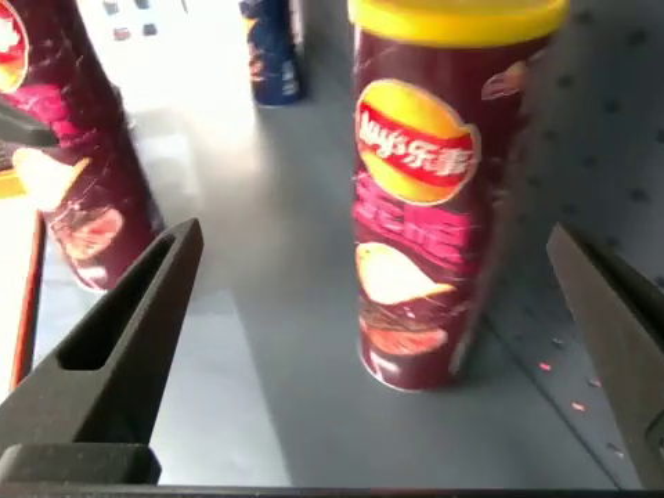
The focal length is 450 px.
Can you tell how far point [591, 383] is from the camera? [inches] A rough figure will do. 9 in
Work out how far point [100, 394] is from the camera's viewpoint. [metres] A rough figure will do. 0.07 m
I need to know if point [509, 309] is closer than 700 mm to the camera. yes
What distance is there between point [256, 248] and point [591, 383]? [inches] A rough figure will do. 10 in
